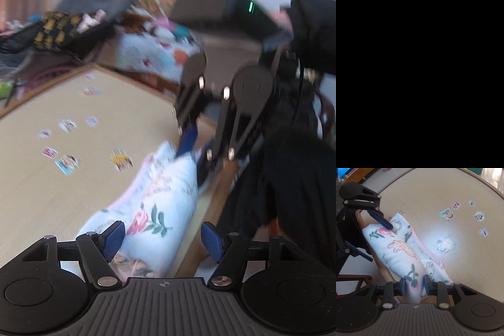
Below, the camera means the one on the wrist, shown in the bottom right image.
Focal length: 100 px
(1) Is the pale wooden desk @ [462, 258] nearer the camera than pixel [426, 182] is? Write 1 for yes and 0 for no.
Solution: 1
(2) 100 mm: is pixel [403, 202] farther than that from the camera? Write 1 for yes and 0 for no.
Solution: 1
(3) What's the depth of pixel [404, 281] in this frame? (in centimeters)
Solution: Approximately 11.8 cm.
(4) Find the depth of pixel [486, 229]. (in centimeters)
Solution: Somewhere near 16.7 cm.
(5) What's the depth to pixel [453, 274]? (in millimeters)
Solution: I'd estimate 169 mm.
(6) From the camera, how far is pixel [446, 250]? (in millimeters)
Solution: The depth is 180 mm.
